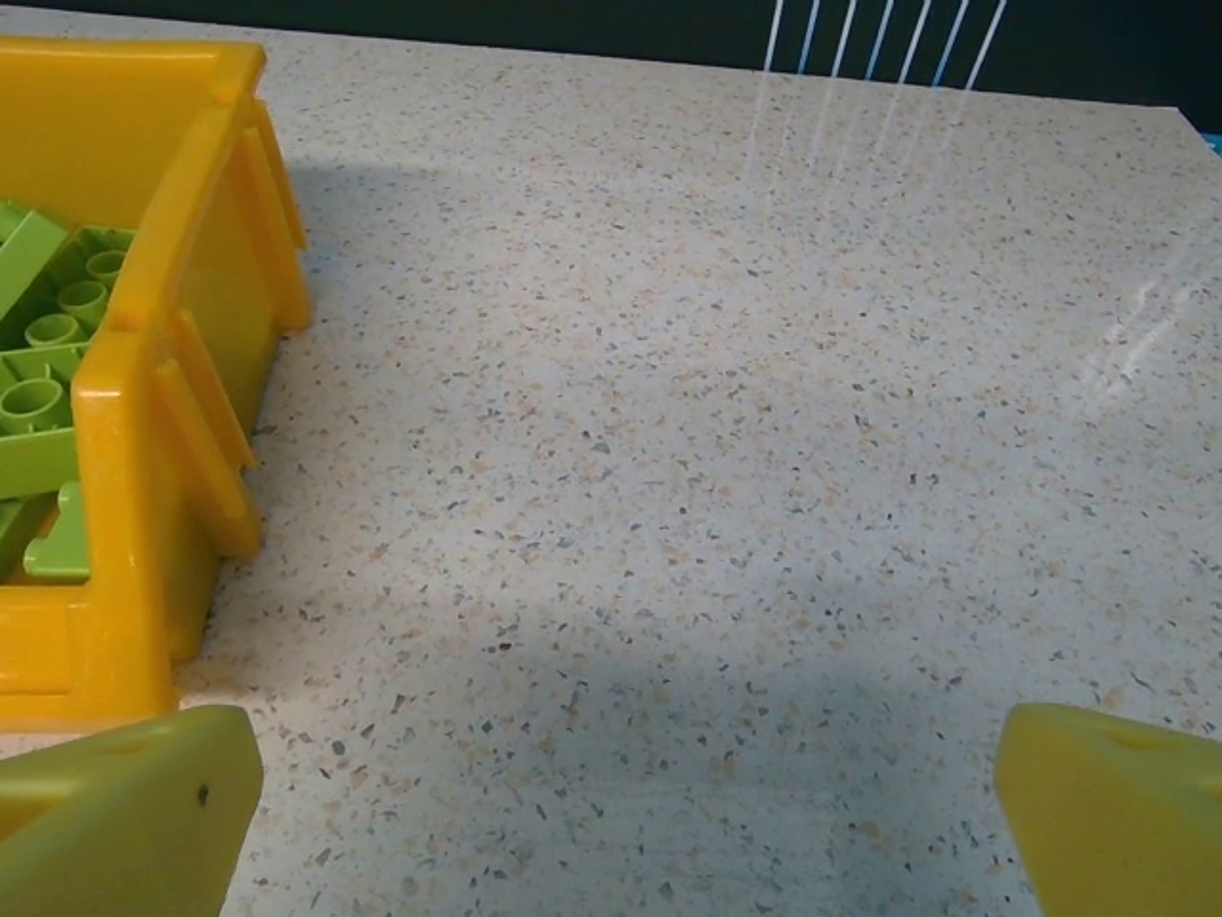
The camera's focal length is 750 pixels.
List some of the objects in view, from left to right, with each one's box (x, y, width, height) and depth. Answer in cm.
yellow plastic bin: [0, 38, 309, 694], 22.1 cm
green toy brick: [0, 203, 69, 120], 20.2 cm
green toy brick: [0, 493, 53, 84], 18.1 cm
green toy brick: [0, 344, 88, 157], 17.5 cm
green toy brick: [0, 227, 134, 125], 22.9 cm
green toy brick: [23, 481, 67, 102], 15.6 cm

